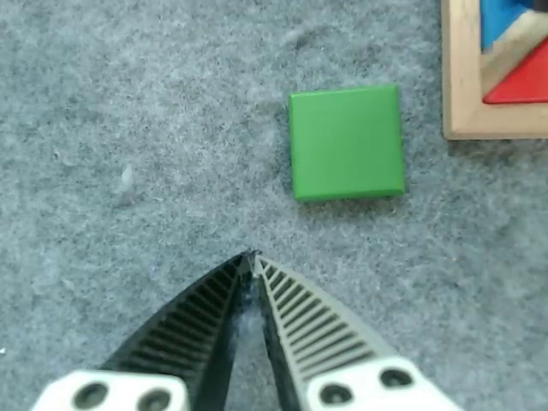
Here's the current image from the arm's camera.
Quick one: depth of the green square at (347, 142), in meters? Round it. Maybe 0.12 meters.
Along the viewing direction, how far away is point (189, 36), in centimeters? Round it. Maybe 14 centimeters.
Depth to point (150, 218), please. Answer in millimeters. It's 137 millimeters away.
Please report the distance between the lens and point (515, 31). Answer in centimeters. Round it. It's roughly 12 centimeters from the lens.
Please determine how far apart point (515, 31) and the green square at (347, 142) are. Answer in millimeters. About 62 millimeters apart.
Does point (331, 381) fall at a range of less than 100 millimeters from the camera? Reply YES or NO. YES
